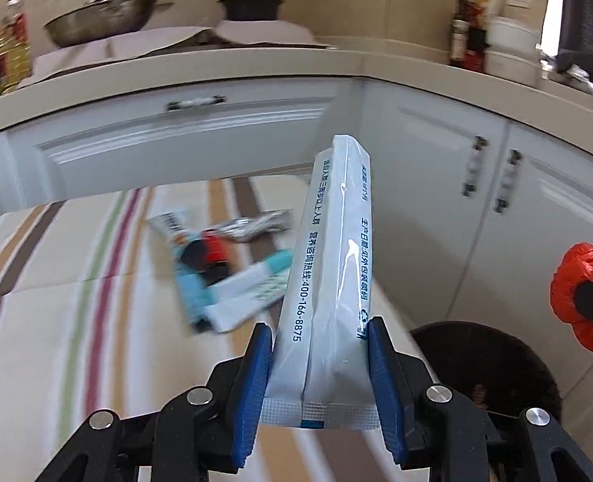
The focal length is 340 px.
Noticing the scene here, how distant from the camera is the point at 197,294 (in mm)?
245

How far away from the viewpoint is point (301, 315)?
0.384 feet

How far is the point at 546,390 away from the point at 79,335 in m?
0.56

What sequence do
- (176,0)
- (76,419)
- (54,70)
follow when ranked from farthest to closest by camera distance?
(176,0) → (54,70) → (76,419)

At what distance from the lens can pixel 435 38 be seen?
0.83m

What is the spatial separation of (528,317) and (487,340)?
0.486ft

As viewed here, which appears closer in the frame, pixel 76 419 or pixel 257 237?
pixel 76 419

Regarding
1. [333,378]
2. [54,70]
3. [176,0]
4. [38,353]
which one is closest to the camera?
[333,378]

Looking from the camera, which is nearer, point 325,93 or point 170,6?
point 325,93

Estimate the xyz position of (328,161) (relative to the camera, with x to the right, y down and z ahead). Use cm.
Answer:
(1.5, -3.9, 16.0)

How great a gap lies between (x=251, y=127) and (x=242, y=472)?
0.66 meters

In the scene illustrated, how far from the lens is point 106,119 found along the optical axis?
20.80 inches

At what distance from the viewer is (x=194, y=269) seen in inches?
10.53

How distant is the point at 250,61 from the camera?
1.936ft

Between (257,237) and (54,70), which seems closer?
(257,237)

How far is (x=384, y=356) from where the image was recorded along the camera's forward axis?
0.09m

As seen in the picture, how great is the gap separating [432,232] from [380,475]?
62.5 centimetres

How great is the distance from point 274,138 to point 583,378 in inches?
31.66

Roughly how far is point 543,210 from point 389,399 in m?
0.54

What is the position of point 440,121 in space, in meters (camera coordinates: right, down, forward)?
(0.282, -0.239, 0.595)

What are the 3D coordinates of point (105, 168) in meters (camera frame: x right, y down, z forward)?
(-0.376, -0.143, 0.576)

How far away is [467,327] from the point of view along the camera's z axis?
17.90 inches

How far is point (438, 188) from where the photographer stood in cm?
65.0
